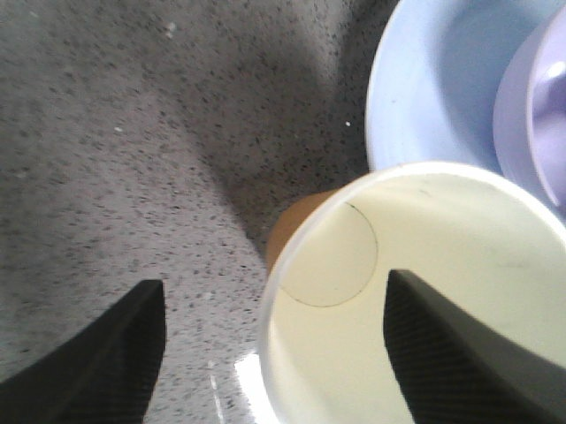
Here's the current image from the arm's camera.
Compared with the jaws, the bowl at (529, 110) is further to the right in the image.
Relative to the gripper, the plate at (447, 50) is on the right.
